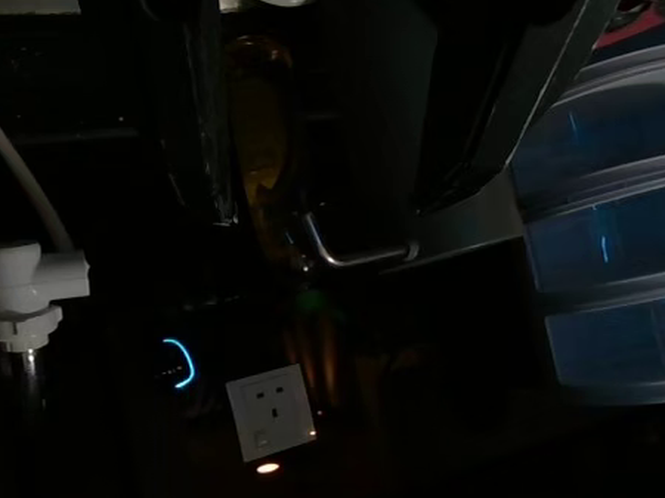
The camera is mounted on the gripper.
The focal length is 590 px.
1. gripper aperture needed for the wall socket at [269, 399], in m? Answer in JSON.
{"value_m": 0.077}
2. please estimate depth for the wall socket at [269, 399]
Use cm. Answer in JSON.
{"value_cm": 59.2}
